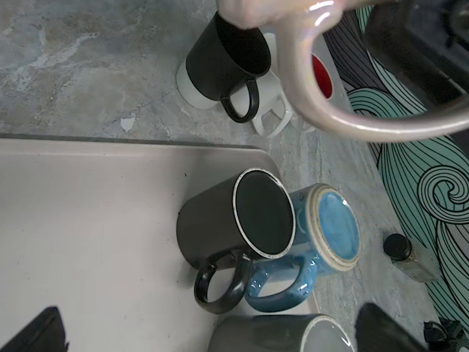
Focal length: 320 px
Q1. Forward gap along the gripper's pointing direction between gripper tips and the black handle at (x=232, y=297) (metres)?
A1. 0.120 metres

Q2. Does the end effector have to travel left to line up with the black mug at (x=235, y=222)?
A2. no

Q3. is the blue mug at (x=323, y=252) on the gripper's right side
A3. yes

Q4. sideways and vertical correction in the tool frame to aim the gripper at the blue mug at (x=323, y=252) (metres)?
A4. right 0.108 metres, down 0.139 metres

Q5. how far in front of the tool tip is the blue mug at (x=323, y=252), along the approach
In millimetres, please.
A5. 158 millimetres

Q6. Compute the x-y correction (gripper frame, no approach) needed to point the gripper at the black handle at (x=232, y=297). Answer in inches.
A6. right 0.8 inches, down 5.8 inches

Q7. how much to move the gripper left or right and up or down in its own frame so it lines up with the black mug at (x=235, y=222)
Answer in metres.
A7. right 0.023 metres, down 0.098 metres

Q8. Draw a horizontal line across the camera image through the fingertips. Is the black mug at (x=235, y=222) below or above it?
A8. above

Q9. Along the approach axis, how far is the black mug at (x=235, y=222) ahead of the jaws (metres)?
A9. 0.150 metres

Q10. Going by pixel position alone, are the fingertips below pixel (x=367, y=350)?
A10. no

